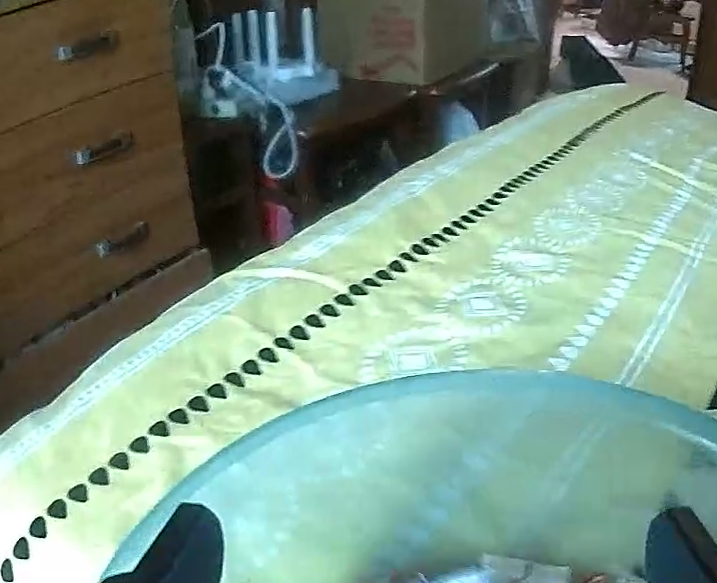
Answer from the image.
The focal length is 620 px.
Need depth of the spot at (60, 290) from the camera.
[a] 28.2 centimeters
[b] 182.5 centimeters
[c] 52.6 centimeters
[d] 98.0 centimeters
d

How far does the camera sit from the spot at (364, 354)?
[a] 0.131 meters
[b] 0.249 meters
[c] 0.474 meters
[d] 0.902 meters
c

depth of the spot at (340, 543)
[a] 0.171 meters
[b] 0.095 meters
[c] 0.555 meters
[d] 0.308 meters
d

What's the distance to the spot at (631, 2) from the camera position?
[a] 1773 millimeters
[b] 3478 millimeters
b

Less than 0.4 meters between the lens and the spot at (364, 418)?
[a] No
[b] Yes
b

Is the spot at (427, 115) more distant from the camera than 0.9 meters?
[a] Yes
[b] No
a

